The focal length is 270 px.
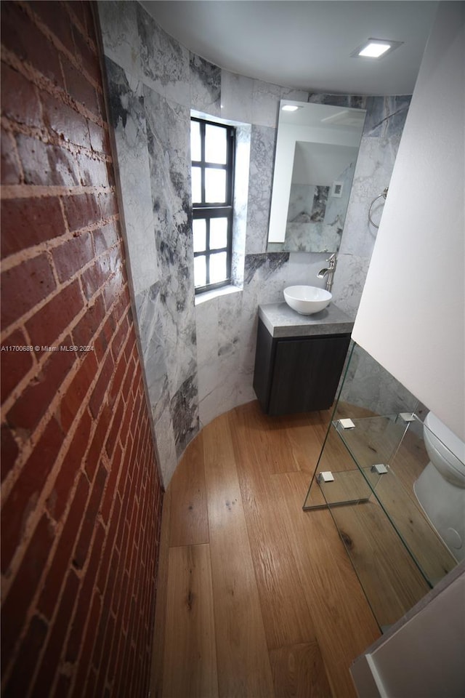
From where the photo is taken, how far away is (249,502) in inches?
66.3

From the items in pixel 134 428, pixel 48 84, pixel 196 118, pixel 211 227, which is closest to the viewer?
pixel 48 84

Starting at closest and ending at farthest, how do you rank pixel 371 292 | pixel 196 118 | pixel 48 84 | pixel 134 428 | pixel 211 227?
pixel 48 84, pixel 371 292, pixel 134 428, pixel 196 118, pixel 211 227

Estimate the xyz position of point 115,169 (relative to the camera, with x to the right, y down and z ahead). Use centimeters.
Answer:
(-39, -60, 90)

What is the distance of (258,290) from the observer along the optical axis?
2.09 metres

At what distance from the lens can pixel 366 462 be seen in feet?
4.48

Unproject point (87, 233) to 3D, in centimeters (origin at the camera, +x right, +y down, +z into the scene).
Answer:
(-37, -29, 70)

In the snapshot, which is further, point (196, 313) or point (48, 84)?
point (196, 313)

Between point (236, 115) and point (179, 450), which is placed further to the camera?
point (179, 450)

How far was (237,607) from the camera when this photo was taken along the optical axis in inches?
49.7

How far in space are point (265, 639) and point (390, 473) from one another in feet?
2.98

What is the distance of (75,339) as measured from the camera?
601mm

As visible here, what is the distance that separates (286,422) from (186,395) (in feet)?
3.15

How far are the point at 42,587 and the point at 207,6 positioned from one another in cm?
162

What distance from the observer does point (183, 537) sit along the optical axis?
4.91 feet

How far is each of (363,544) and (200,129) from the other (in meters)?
2.49

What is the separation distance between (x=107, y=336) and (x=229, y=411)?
5.63 ft

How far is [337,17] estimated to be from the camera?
3.06 ft

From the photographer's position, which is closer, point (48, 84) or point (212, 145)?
point (48, 84)

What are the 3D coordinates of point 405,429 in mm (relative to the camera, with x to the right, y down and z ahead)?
(767, 355, 1202)

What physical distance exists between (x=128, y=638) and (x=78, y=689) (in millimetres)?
379

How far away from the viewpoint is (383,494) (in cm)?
126

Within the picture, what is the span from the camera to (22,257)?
449mm
